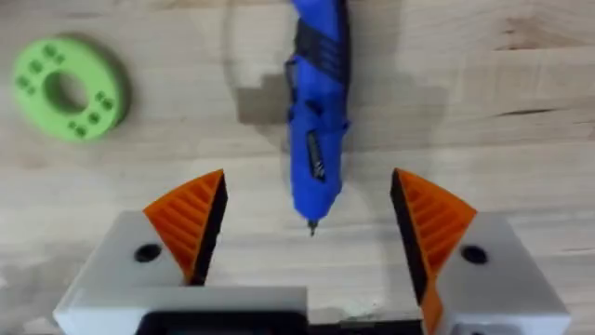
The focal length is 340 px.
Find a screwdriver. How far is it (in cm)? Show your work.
Position in the image: (314, 111)
Opposite edges: (288, 117), (347, 117)
Span in the image = 347 − 288 = 59 px
Actual span ≈ 5.0 cm
Depth = focal length × actual span / span in the image = 340 × 5.0 / 59 = 28.8 cm
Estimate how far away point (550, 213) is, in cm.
37.3
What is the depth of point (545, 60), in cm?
30.3
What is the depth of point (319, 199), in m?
0.31
